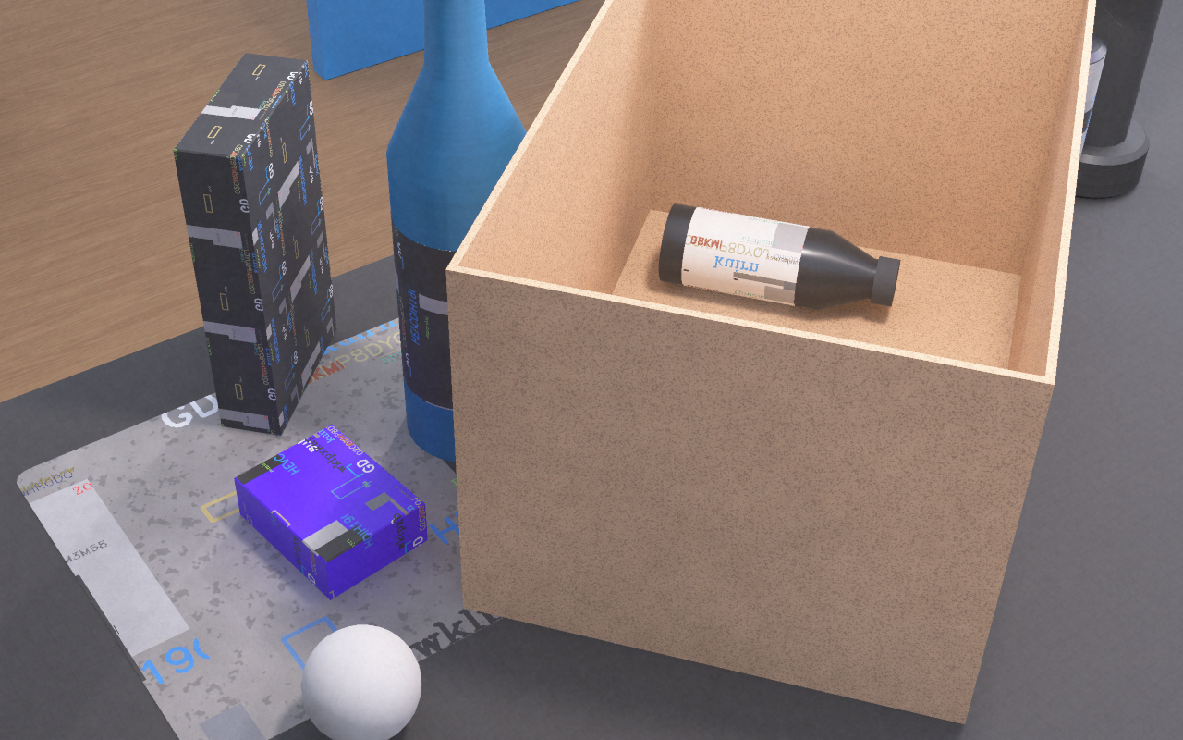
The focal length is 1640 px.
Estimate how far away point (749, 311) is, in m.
1.04
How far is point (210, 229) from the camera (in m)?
0.86
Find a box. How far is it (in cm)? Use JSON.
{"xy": [259, 240], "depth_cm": 86.9}
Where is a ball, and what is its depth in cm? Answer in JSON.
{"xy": [361, 684], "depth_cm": 75.1}
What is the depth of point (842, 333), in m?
1.03
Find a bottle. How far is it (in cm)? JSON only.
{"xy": [771, 260], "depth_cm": 101.6}
